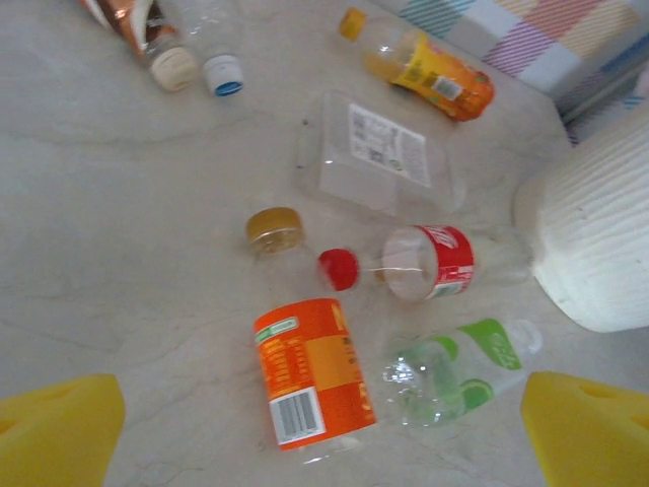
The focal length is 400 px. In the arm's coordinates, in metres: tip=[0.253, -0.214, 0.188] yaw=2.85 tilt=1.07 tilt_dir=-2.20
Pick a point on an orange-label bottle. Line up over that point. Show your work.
Orange-label bottle: at (309, 375)
Where the gripper would land: (163, 440)
Gap right in the picture ≈ 0.061 m
Gap up in the picture ≈ 0.031 m
Picture right, in the arm's axes = (cos(yaw), sin(yaw)) = (cos(2.85), sin(2.85)) = (-0.958, 0.287)
Picture up, in the arm's axes = (-sin(yaw), cos(yaw)) = (-0.287, -0.958)
Move = gap right × picture right + gap up × picture up = 0.061 × (-0.958, 0.287) + 0.031 × (-0.287, -0.958) = (-0.067, -0.012) m
Goal = tip + move = (0.253, -0.214) + (-0.067, -0.012) = (0.186, -0.226) m
Length of the move = √((-0.067)² + (-0.012)²) = 0.068 m
Lined up before moving (within 0.02 m)? 0.068 ≥ 0.02, so no
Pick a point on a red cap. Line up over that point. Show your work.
Red cap: at (338, 268)
Where the gripper would land: (163, 440)
Gap right in the picture ≈ 0.089 m
Gap up in the picture ≈ 0.108 m
Picture right, in the arm's axes = (cos(yaw), sin(yaw)) = (cos(2.85), sin(2.85)) = (-0.958, 0.287)
Picture up, in the arm's axes = (-sin(yaw), cos(yaw)) = (-0.287, -0.958)
Move = gap right × picture right + gap up × picture up = 0.089 × (-0.958, 0.287) + 0.108 × (-0.287, -0.958) = (-0.116, -0.078) m
Goal = tip + move = (0.253, -0.214) + (-0.116, -0.078) = (0.137, -0.292) m
Length of the move = √((-0.116)² + (-0.078)²) = 0.140 m
Lined up before moving (within 0.02 m)? 0.140 ≥ 0.02, so no
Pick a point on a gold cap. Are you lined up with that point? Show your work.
Gold cap: at (274, 228)
Where the gripper would land: (163, 440)
Gap right in the picture ≈ 0.042 m
Gap up in the picture ≈ 0.129 m
Picture right, in the arm's axes = (cos(yaw), sin(yaw)) = (cos(2.85), sin(2.85)) = (-0.958, 0.287)
Picture up, in the arm's axes = (-sin(yaw), cos(yaw)) = (-0.287, -0.958)
Move = gap right × picture right + gap up × picture up = 0.042 × (-0.958, 0.287) + 0.129 × (-0.287, -0.958) = (-0.077, -0.112) m
Goal = tip + move = (0.253, -0.214) + (-0.077, -0.112) = (0.176, -0.326) m
Length of the move = √((-0.077)² + (-0.112)²) = 0.136 m
Lined up (within 0.02 m)? 0.136 ≥ 0.02, so no
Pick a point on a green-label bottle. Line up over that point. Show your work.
Green-label bottle: at (451, 373)
Where the gripper would land: (163, 440)
Gap right in the picture ≈ 0.168 m
Gap up in the picture ≈ 0.042 m
Picture right, in the arm's axes = (cos(yaw), sin(yaw)) = (cos(2.85), sin(2.85)) = (-0.958, 0.287)
Picture up, in the arm's axes = (-sin(yaw), cos(yaw)) = (-0.287, -0.958)
Move = gap right × picture right + gap up × picture up = 0.168 × (-0.958, 0.287) + 0.042 × (-0.287, -0.958) = (-0.173, 0.008) m
Goal = tip + move = (0.253, -0.214) + (-0.173, 0.008) = (0.080, -0.206) m
Length of the move = √((-0.173)² + 0.008²) = 0.173 m
Lined up before moving (within 0.02 m)? 0.173 ≥ 0.02, so no
